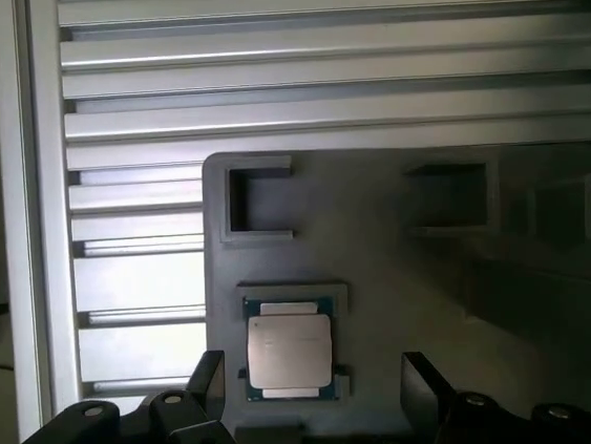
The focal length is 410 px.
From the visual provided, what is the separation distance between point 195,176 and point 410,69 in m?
0.13

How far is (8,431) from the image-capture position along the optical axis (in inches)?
40.51

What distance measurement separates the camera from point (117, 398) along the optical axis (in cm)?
22.3

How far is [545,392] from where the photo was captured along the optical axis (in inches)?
8.86

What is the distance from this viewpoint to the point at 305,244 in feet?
0.72

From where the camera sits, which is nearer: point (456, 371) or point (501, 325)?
point (501, 325)

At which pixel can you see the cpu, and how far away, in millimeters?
(287,351), 203 millimeters

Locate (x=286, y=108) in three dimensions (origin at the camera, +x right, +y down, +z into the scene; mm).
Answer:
(-5, -62, 226)

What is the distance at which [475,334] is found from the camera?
8.79 inches

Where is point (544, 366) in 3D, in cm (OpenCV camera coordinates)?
(13.5, 7.9, 22.5)

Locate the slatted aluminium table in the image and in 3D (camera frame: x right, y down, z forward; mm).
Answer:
(315, 69), at (11, -83, 228)

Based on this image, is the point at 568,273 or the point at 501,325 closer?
the point at 501,325

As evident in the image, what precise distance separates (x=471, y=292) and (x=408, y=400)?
0.369 feet

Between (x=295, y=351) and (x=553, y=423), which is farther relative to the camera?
(x=295, y=351)

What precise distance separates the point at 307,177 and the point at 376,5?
0.336 ft

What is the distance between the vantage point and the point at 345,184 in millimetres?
222

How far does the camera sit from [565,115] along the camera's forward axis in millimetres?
232

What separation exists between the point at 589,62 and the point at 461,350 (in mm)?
173

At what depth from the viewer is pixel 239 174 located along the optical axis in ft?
0.66
